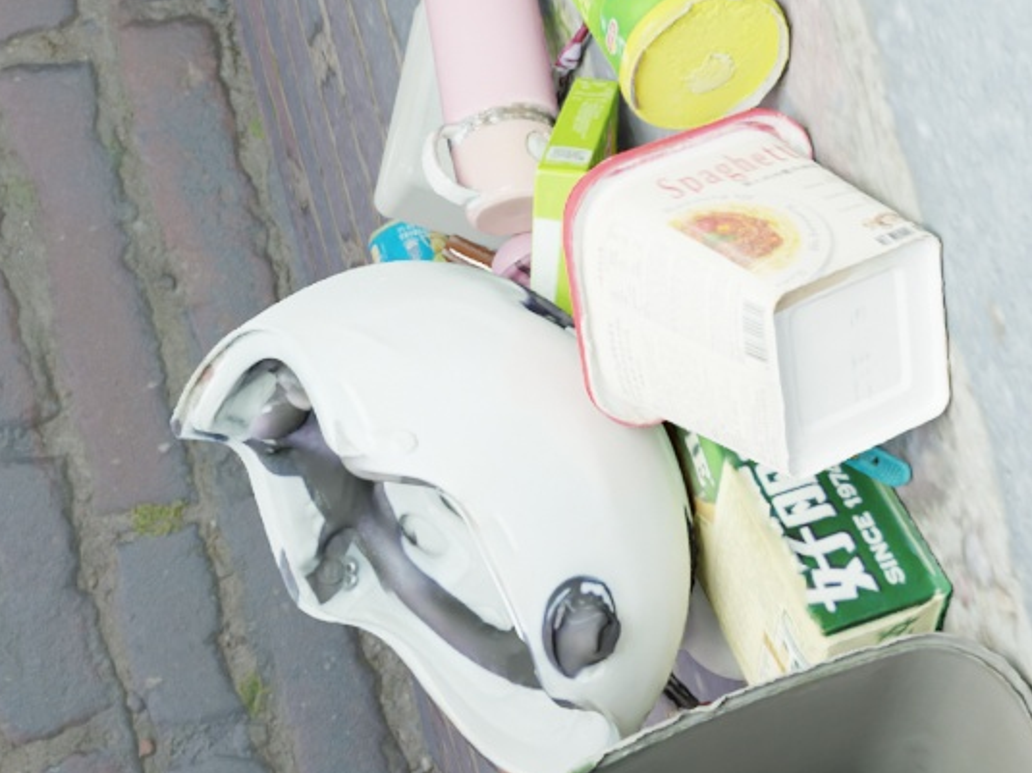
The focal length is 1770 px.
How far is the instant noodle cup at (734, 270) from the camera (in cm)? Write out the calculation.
Opposite edges: (570, 292), (943, 292)
True size ≈ 14.1 cm
Apparent size = 943 − 570 = 373 px
Depth = focal length × true size / apparent size = 1770 × 14.1 / 373 = 66.9 cm
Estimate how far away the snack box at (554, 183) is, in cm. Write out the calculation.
Opposite edges: (600, 78), (537, 294)
True size ≈ 11.3 cm
Apparent size = √((600 − 537)² + (294 − 78)²) = 225 px
Depth = focal length × true size / apparent size = 1770 × 11.3 / 225 = 88.9 cm
